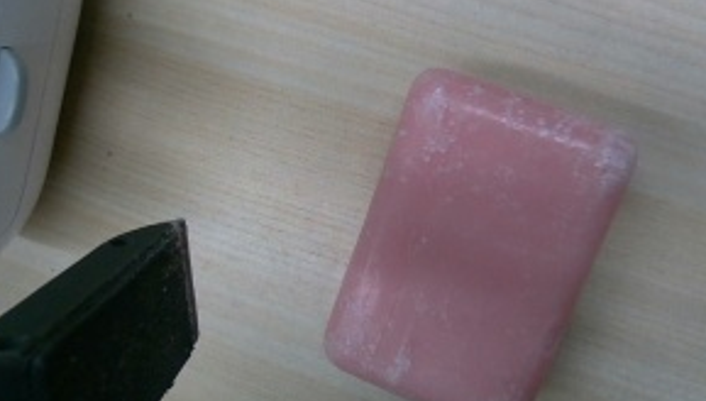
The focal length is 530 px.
Is the spot at 155,47 less than 71 mm out from the lens? Yes or no?
Answer: No
What's the range from the camera to the spot at 577,284, in millimetres?
Answer: 112 mm
How distant is the spot at 245,20 from the spot at 577,284, in millimetres?
Answer: 116 mm
I'd like to know the distance between the spot at 636,333 and the spot at 155,47. Use millimetres.
Answer: 161 mm
What is the depth value of the spot at 636,333, in millimetres?
Answer: 134 mm
